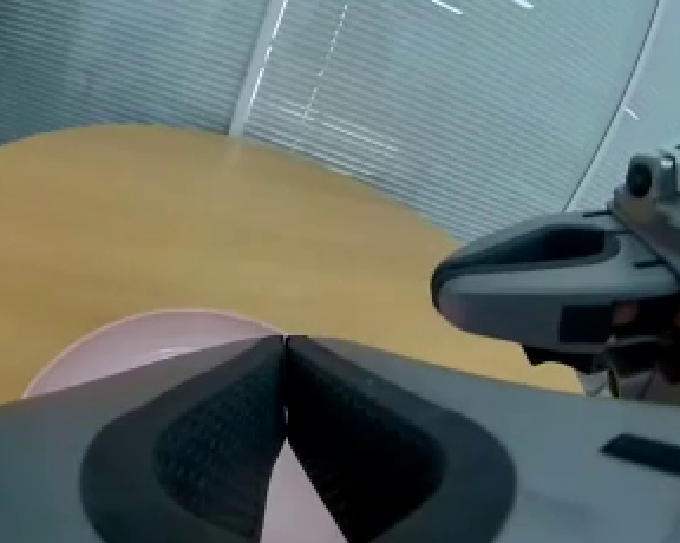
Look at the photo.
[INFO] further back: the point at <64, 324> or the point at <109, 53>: The point at <109, 53>
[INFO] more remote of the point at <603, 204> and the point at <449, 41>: The point at <603, 204>
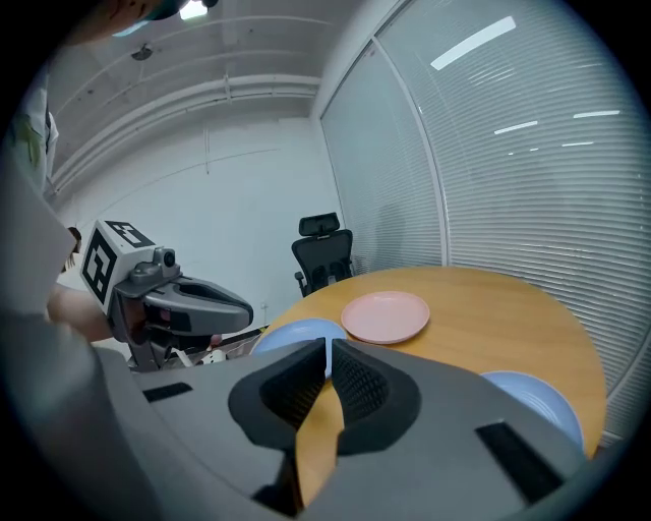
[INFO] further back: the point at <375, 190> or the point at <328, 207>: The point at <328, 207>
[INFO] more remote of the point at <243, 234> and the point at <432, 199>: The point at <243, 234>
